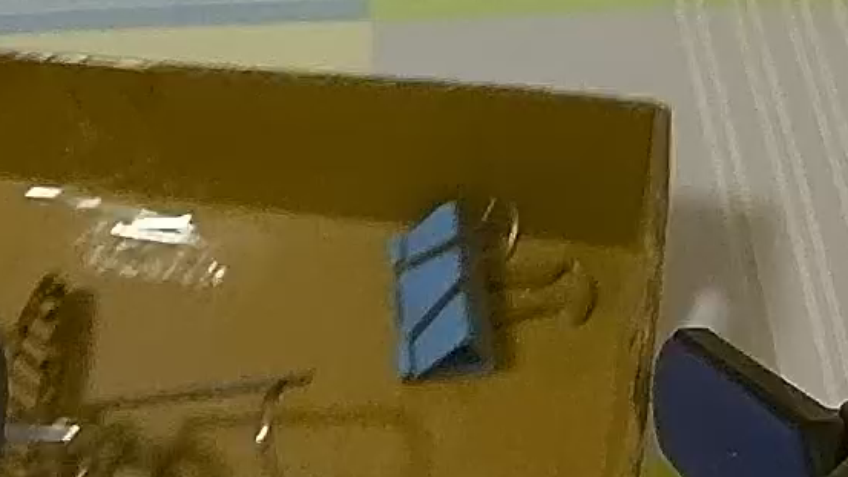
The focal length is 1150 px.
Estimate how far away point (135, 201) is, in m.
0.328
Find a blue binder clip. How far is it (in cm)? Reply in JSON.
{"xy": [440, 290], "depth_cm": 27.9}
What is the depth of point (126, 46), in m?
0.372
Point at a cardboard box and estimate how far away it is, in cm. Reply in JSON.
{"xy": [227, 213], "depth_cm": 32.1}
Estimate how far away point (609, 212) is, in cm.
28.5
